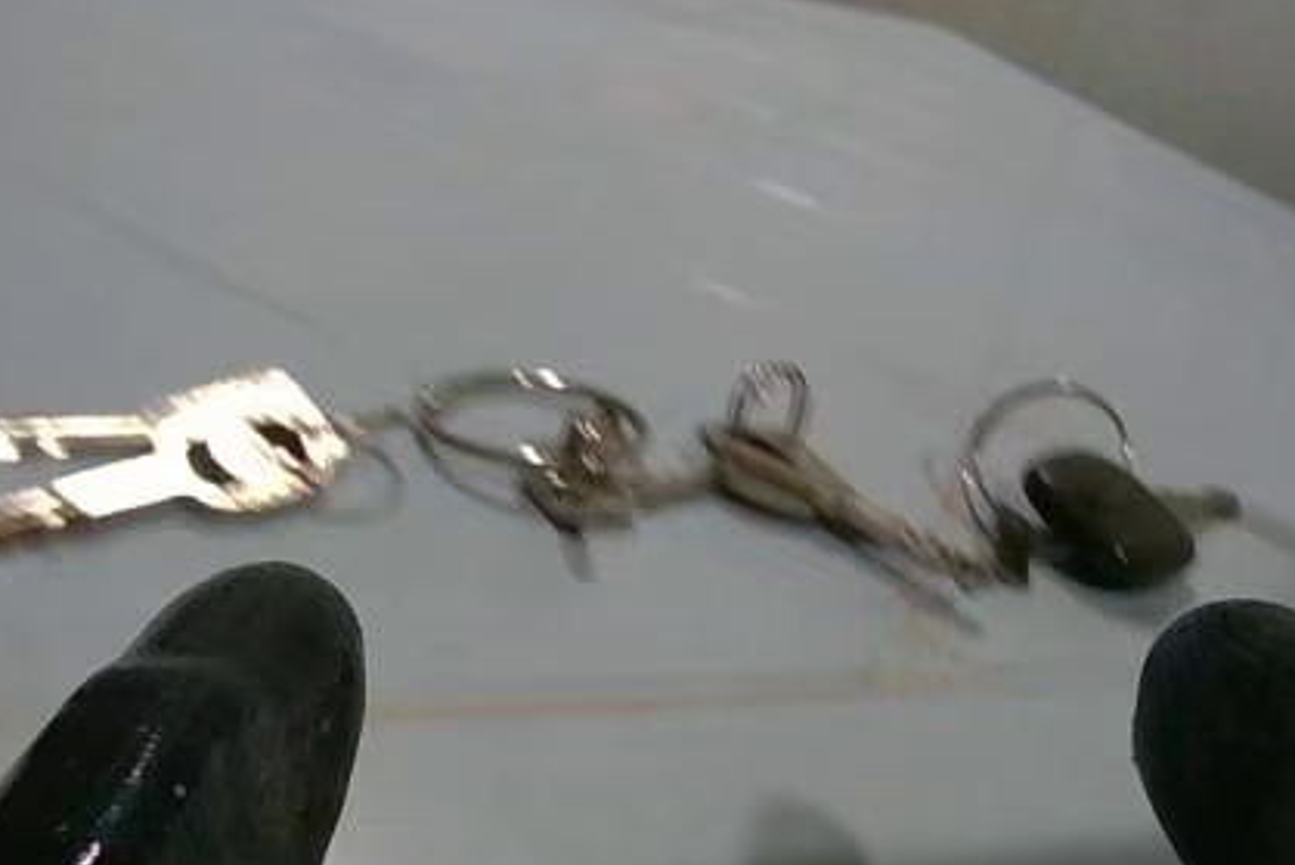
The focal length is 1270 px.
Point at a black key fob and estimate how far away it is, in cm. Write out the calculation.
Pixel: (1113, 534)
Endpoints: (1033, 466), (1160, 580)
Span in the image = √((1160 − 1033)² + (580 − 466)²) = 171 px
True span ≈ 3.2 cm
Depth = focal length × true span ÷ span in the image = 1270 × 3.2 ÷ 171 = 23.8 cm
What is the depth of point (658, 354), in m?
0.273
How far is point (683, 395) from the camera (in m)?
0.258
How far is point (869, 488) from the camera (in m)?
0.242
